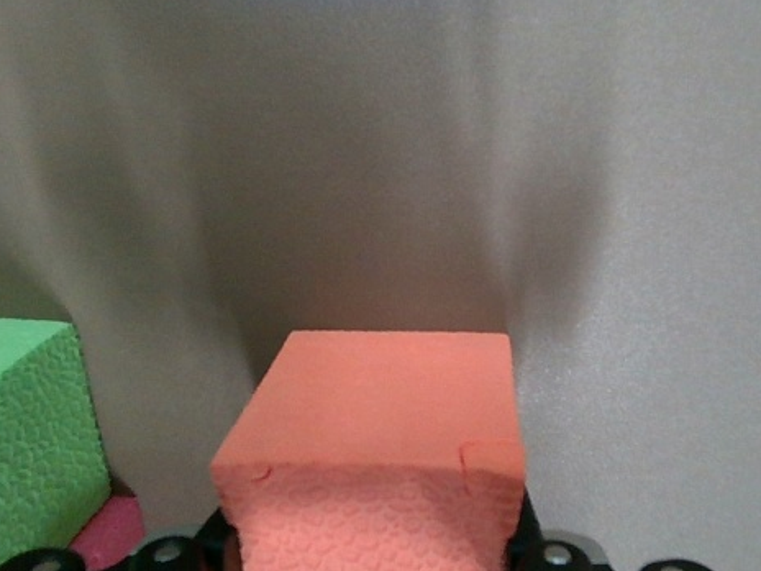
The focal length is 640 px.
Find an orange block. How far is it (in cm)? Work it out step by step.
Pixel: (371, 466)
Endpoints: (222, 497), (520, 497)
Size in the image = 520 - 222 = 298 px
Actual size: about 5.7 cm
Distance = focal length * actual size / size in the image = 640 * 5.7 / 298 = 12.2 cm
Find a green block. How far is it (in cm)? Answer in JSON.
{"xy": [2, 475], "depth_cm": 15.4}
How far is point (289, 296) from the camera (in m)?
0.172
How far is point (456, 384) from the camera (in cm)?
14.8
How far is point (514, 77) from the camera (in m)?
0.150
